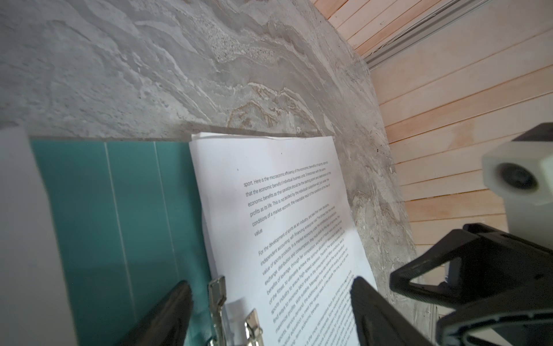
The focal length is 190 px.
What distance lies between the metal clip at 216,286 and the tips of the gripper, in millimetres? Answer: 27 mm
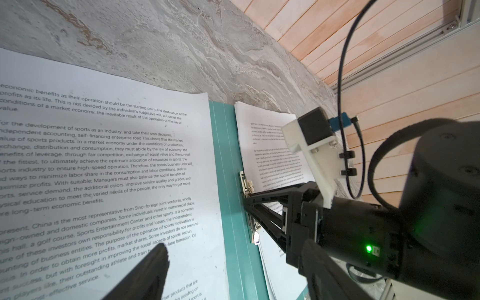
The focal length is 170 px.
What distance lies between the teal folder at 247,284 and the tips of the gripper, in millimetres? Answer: 163 mm
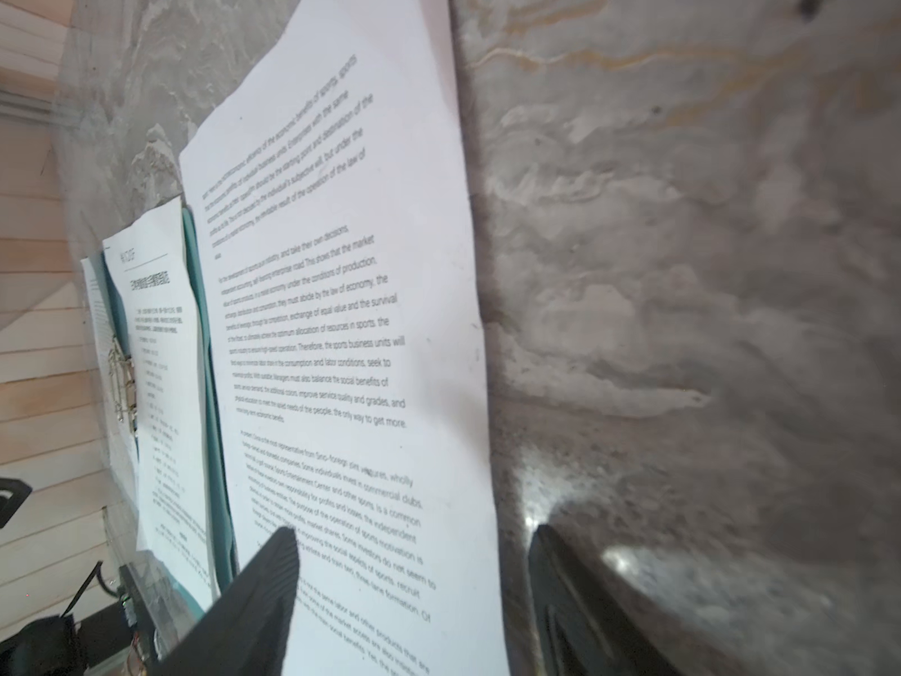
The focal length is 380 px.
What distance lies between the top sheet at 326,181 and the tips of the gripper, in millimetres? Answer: 116 mm
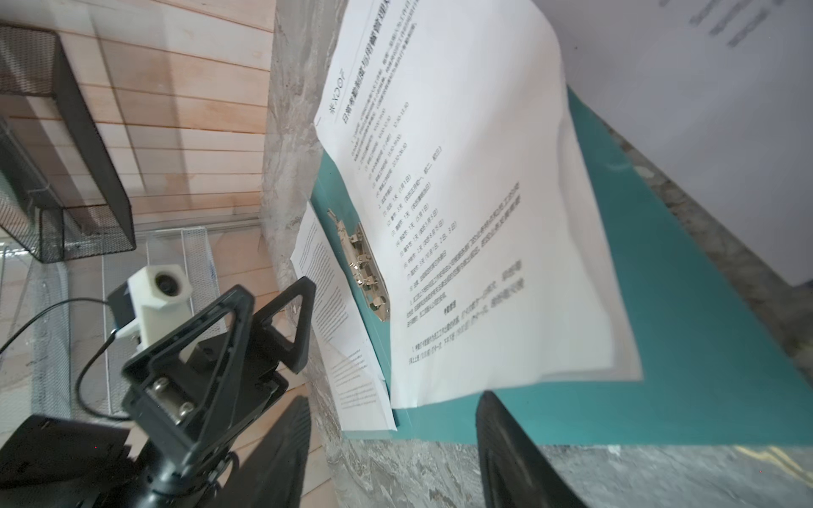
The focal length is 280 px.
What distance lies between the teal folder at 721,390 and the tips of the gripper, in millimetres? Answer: 118 mm
